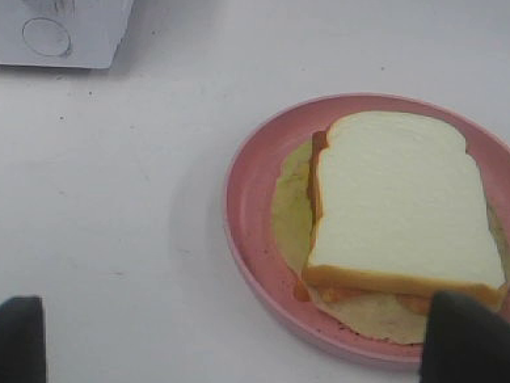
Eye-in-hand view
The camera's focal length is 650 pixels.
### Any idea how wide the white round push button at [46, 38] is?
About 3.7 centimetres.

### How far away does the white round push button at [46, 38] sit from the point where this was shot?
About 50.6 centimetres.

